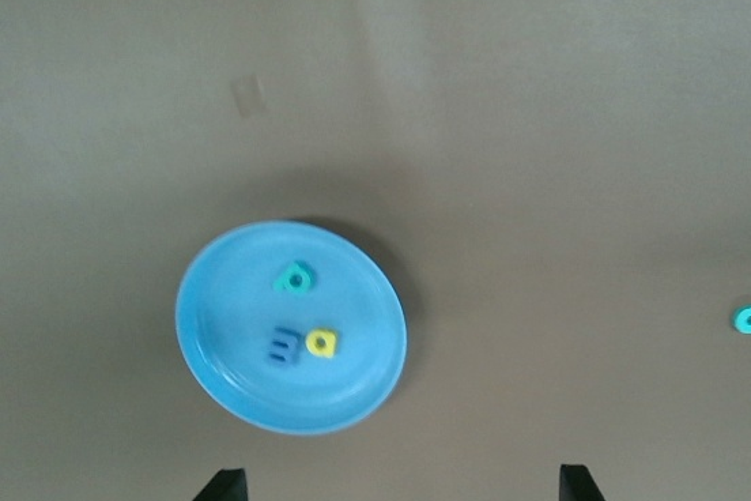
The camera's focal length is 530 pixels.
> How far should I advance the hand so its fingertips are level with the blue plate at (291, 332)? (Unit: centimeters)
30.2
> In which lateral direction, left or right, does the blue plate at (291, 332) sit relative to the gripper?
left
